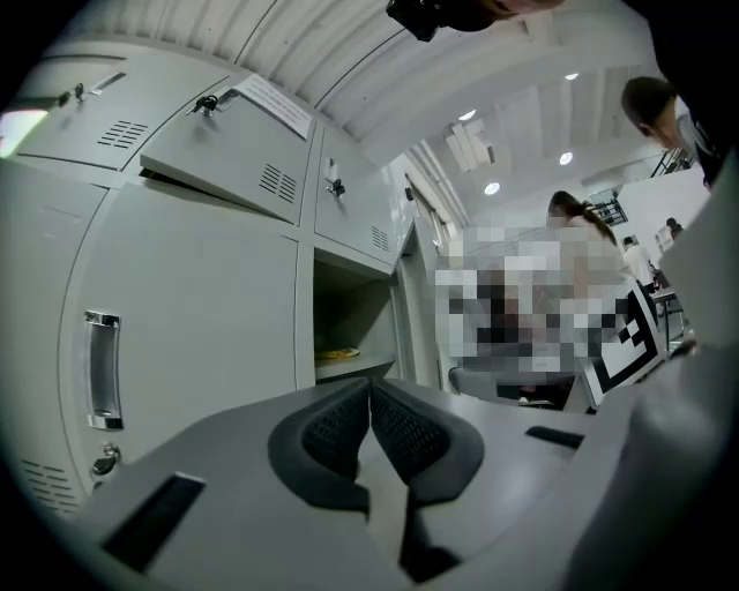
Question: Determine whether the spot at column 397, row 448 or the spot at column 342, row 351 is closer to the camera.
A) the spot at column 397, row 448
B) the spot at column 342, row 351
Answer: A) the spot at column 397, row 448

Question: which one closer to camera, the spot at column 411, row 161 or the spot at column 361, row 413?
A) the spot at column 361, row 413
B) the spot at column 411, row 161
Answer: A) the spot at column 361, row 413

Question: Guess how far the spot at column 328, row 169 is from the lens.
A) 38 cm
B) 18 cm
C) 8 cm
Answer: A) 38 cm

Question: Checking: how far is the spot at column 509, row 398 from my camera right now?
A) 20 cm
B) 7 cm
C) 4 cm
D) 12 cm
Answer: D) 12 cm

